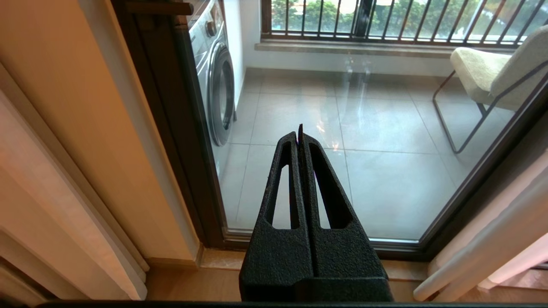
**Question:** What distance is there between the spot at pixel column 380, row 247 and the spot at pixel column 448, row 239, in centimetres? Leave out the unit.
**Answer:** 27.5

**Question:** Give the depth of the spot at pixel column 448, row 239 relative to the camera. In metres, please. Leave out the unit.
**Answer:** 1.102

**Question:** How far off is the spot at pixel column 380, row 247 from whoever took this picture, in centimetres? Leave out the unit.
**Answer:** 125.0

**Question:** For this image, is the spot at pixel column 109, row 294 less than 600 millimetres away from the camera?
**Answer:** No

